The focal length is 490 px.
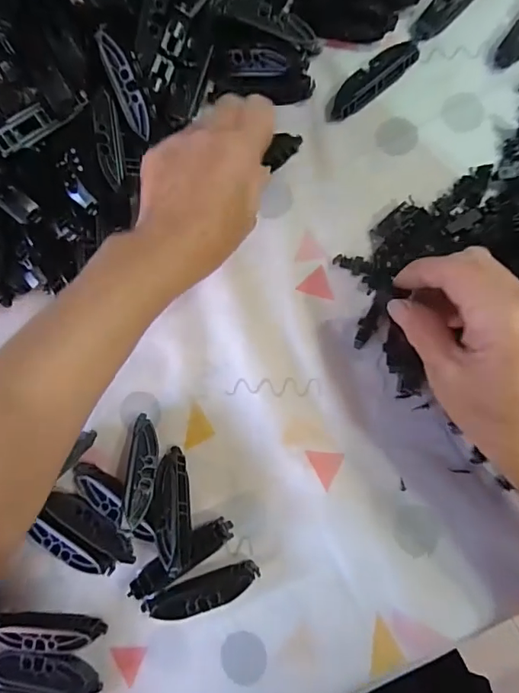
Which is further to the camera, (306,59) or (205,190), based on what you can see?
(306,59)

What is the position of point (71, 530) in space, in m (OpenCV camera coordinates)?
(-0.131, 0.128, 0.341)

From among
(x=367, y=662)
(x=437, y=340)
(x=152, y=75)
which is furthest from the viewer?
(x=152, y=75)

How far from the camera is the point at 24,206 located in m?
0.35

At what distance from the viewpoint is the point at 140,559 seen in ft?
1.14

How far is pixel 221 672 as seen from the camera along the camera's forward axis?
32.8cm

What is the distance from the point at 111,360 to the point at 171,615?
0.18 meters

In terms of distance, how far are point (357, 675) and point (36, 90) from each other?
0.44 m

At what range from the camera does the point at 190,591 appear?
33.0cm

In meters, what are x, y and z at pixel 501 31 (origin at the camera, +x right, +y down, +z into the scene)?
(0.186, -0.242, 0.382)

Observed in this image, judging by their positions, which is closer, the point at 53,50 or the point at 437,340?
the point at 437,340

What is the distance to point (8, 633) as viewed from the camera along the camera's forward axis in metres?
0.33

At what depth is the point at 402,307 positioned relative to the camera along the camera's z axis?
0.29 m

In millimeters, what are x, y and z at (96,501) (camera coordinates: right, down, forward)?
(-114, 108, 343)

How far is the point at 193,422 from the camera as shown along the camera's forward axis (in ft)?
1.19

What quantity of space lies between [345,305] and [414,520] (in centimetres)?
15.8

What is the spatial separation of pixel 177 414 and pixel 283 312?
109mm

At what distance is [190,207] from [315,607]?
0.27 metres

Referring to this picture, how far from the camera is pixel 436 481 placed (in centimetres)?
34.1

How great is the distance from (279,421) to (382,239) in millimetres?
154

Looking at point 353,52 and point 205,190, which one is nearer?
point 205,190

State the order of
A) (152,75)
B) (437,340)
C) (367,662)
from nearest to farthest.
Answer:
1. (437,340)
2. (367,662)
3. (152,75)

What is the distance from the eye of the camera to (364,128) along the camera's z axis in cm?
38.0
